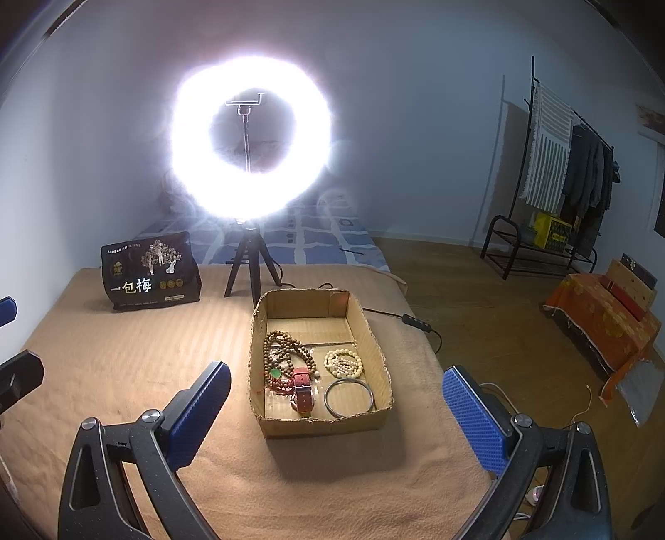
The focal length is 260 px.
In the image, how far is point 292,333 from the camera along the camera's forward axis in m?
0.450

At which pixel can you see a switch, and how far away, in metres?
[415, 321], 0.520 metres

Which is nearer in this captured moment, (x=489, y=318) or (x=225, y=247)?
(x=225, y=247)

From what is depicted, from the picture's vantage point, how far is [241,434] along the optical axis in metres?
0.280

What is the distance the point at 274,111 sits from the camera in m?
1.207

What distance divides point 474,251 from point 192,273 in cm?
203.2

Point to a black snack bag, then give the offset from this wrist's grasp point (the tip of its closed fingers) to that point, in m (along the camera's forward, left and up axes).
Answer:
(149, 272), offset (0.313, 0.397, 0.071)

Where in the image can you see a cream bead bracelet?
(343, 362)

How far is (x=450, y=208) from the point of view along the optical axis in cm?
178.3

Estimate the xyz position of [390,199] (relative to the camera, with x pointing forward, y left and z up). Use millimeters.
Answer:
(1720, -394, 639)

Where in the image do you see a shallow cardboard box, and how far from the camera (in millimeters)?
(364,340), 406 millimeters

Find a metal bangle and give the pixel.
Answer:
[349,397]

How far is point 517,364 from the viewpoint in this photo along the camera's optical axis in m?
0.847

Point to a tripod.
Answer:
(255, 266)

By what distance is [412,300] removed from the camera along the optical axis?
1205 millimetres

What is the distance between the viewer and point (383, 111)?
1.359 metres

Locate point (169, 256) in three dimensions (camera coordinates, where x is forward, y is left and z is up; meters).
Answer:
(0.455, 0.347, 0.069)

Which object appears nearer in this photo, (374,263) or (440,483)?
(440,483)

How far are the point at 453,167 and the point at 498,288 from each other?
0.933 meters

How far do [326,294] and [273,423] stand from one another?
27.5 cm

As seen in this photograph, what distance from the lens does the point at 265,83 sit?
0.287 metres

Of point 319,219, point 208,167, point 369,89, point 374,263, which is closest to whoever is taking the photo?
point 208,167

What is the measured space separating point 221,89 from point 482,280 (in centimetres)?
164.8
